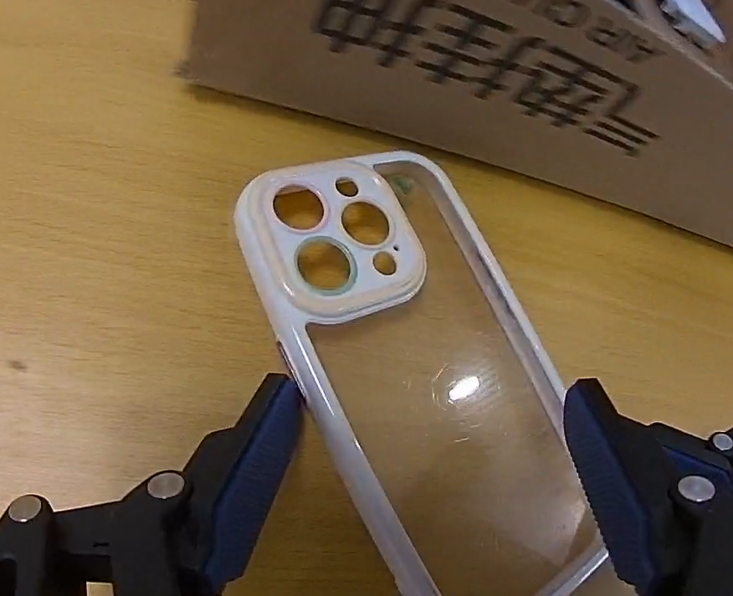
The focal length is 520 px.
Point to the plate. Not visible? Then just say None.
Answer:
None
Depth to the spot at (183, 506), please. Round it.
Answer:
8 centimetres
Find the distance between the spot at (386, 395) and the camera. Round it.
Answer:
14 centimetres
